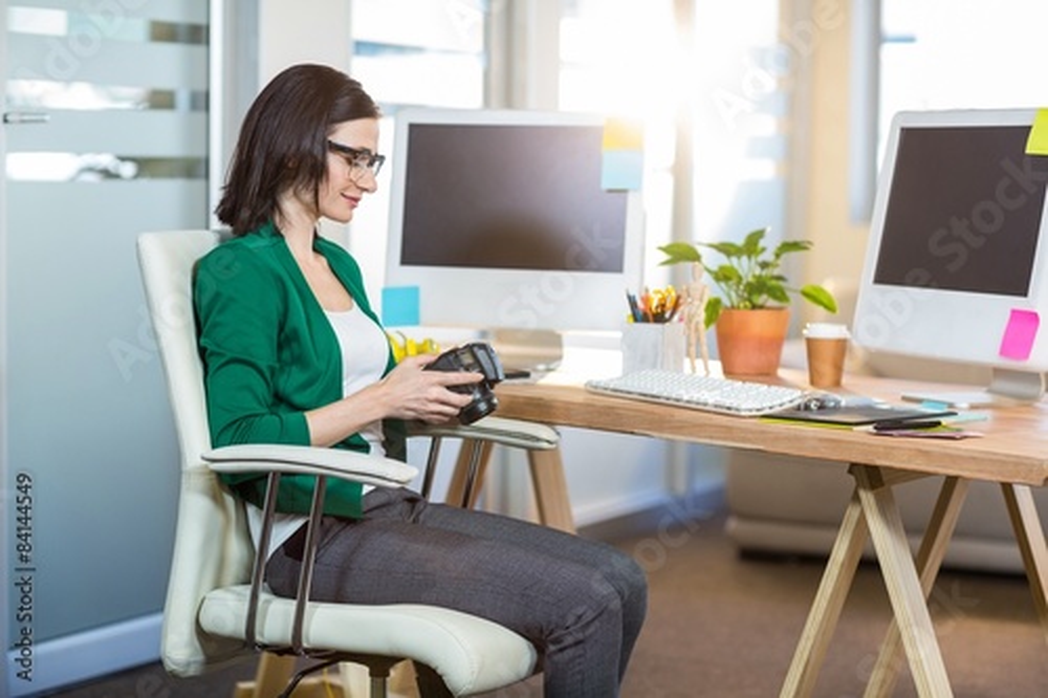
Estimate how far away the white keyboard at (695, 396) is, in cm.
270.3
